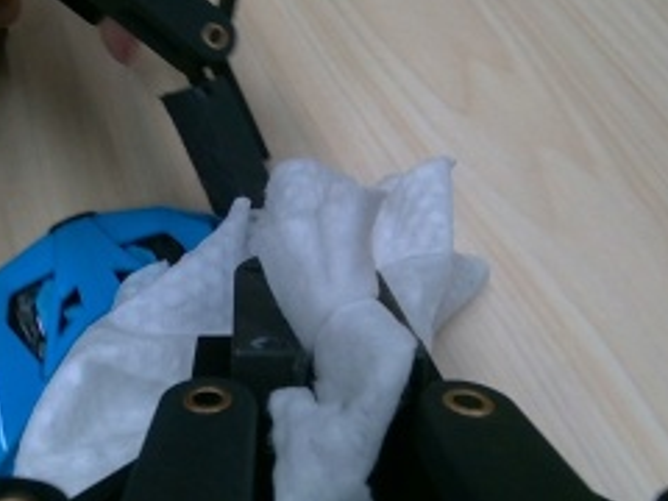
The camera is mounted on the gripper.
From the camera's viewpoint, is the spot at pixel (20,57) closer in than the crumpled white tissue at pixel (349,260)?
nope
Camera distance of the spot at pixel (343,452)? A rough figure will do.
7 centimetres
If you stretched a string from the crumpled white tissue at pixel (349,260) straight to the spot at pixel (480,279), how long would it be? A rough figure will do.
7 centimetres
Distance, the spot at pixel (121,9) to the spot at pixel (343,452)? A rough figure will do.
10 centimetres
